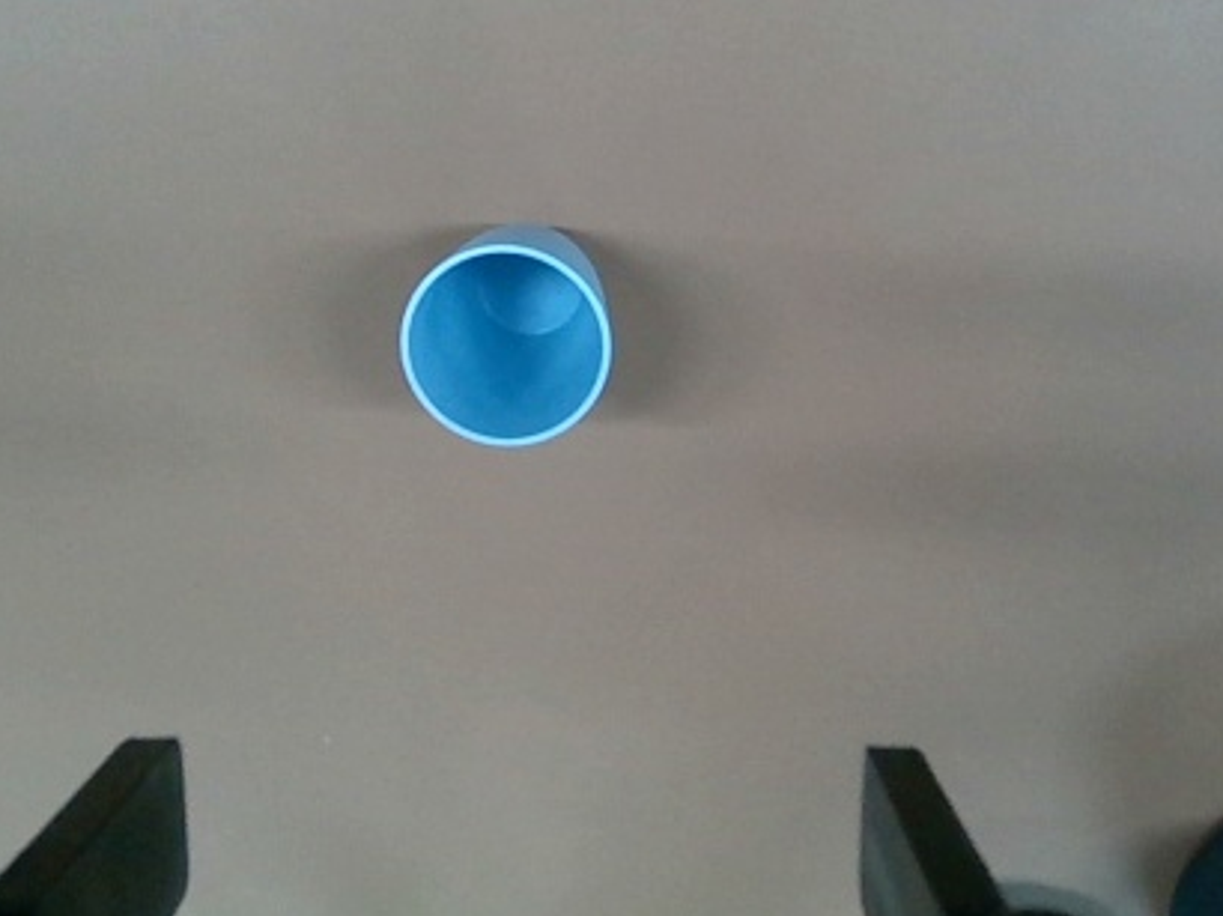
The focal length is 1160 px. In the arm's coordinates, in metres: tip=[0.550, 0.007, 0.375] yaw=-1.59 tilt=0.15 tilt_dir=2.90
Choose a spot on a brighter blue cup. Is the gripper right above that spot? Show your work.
Brighter blue cup: pixel (511, 335)
Where the gripper would land: (599, 307)
Offset right in the picture ≈ -0.042 m
Offset up in the picture ≈ -0.029 m
Picture right, in the arm's axes = (cos(yaw), sin(yaw)) = (cos(-1.59), sin(-1.59)) = (-0.019, -1.000)
Picture up, in the arm's axes = (-sin(yaw), cos(yaw)) = (1.000, -0.019)
Move = offset right × picture right + offset up × picture up = -0.042 × (-0.019, -1.000) + (-0.029) × (1.000, -0.019) = (-0.028, 0.043) m
Target = tip + move = (0.550, 0.007) + (-0.028, 0.043) = (0.522, 0.050) m
Distance to move = √((-0.028)² + 0.043²) = 0.051 m
Lined up (within 0.02 m)? 0.051 ≥ 0.02, so no
